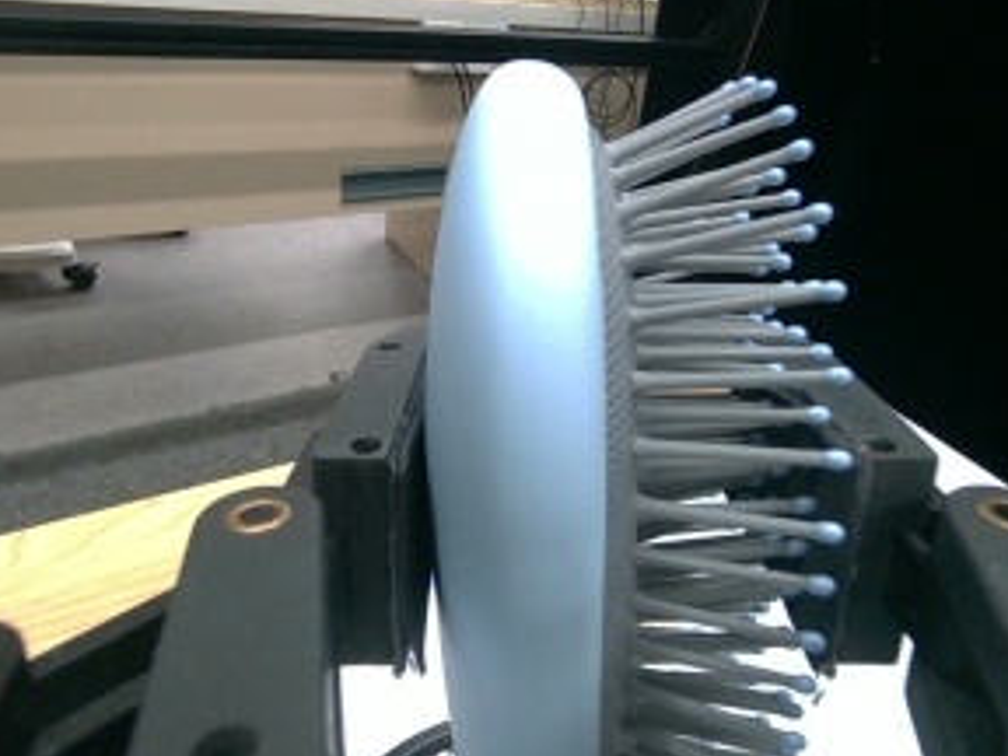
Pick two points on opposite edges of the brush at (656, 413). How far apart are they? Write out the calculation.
Physical size ≈ 4.6 cm
Endpoints: (428, 413), (827, 413)
Size in pixels = 827 - 428 = 399 px
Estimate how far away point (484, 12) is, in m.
1.307
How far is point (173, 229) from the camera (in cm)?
126.3
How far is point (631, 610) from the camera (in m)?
0.078
